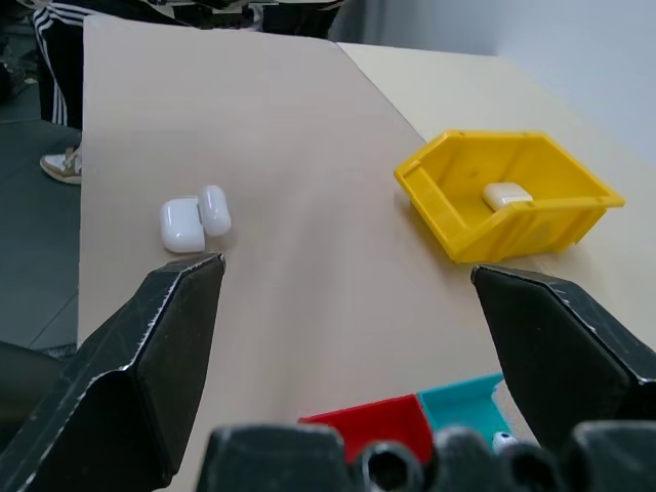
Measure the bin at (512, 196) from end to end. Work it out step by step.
True size ≈ 15.1 cm
Endpoints: (463, 130), (555, 252)
Size in pixels = √((555 - 463)² + (252 - 130)²) = 153 px
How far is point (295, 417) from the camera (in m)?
0.235
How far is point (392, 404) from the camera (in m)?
0.230
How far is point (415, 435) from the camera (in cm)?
22.7
